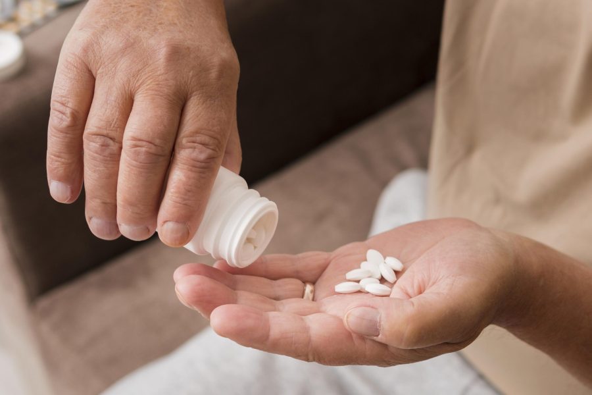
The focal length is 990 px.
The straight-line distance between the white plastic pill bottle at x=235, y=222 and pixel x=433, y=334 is 111 mm.
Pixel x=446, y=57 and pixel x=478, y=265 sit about 207 mm from each other.
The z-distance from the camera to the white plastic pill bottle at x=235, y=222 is 491 mm.
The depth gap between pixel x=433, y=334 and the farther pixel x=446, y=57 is 194 mm.
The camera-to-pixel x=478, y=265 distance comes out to 497 mm.
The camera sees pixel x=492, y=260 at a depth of 505 mm.
